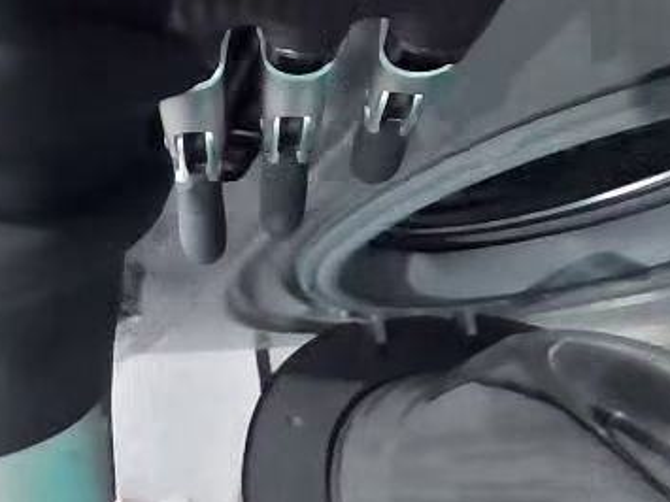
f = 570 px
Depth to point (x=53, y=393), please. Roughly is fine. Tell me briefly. Maybe 3 inches.
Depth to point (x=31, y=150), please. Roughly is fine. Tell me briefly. Maybe 2 inches.
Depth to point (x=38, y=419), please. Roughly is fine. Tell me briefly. Maybe 3 inches.
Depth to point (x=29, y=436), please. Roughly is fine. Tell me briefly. Maybe 4 inches.
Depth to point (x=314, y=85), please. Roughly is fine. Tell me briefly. Maybe 5 inches.
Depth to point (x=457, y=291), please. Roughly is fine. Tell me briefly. Maybe 19 inches.
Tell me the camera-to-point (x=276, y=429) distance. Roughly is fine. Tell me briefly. About 16 inches.
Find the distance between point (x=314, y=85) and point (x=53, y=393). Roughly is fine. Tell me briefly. Roughly 3 inches in a straight line.
